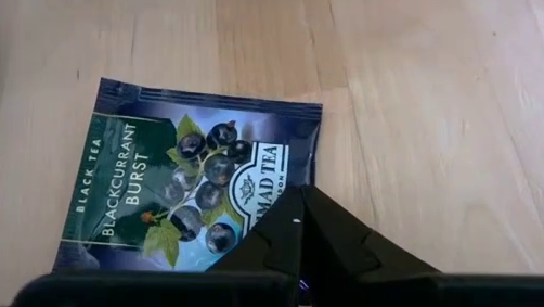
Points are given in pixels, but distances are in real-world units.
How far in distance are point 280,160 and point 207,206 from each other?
2.5cm

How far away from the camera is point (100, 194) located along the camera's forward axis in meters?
0.105

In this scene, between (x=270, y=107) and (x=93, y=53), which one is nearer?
(x=270, y=107)

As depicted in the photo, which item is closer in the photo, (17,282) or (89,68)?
(17,282)

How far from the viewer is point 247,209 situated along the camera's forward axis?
10.0 centimetres

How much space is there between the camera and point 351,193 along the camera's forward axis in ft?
0.337

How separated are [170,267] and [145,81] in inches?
2.49

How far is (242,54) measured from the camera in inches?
4.71

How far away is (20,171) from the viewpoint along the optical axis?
0.119m

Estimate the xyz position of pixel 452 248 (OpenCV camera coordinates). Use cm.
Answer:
(5.0, 2.7, 9.9)

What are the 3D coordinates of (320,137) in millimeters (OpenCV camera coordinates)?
(15, -5, 107)

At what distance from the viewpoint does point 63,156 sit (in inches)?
4.64

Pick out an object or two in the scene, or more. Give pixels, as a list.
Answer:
- worktop (439,74)

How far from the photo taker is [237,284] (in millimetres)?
36

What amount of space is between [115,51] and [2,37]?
0.052 meters

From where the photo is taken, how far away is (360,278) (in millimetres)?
61

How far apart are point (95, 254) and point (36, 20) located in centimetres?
10.1

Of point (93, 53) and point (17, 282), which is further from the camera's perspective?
point (93, 53)
